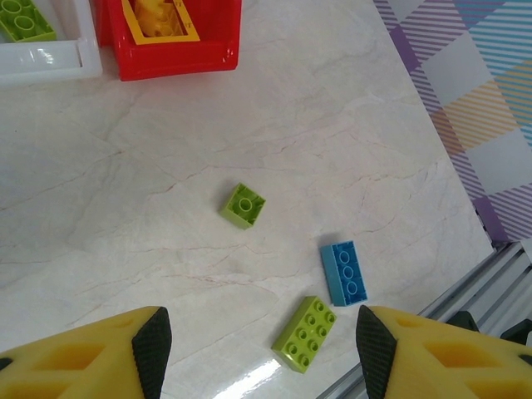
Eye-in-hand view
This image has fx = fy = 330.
If this photo were flipped left to right, would the green brick at pixel (22, 24) appear to the left or right of the green lego at pixel (298, 344)?
[a] right [b] left
a
Would moving the blue brick at pixel (338, 257) a bit to the right, as the camera sees it, bring it sideways closer to the green brick at pixel (22, 24)?
[a] yes [b] no
b
